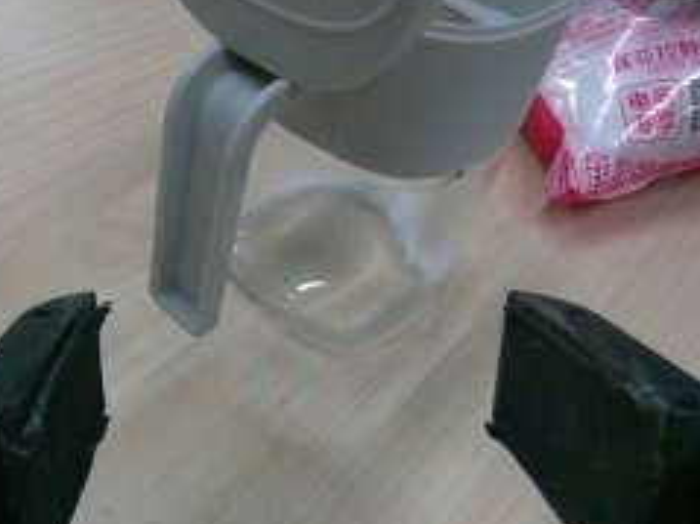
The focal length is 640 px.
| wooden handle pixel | wooden handle not found |
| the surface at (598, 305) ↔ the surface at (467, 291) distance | 4.9 cm |
